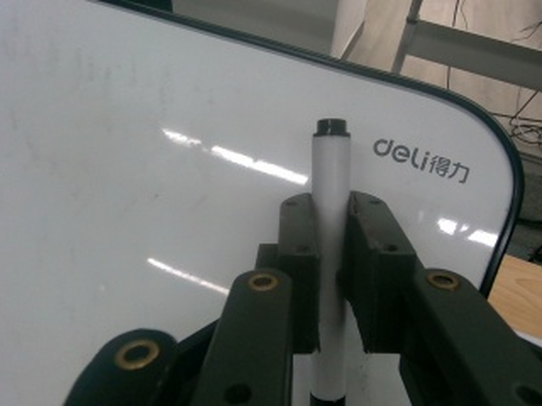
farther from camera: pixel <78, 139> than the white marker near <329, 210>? yes
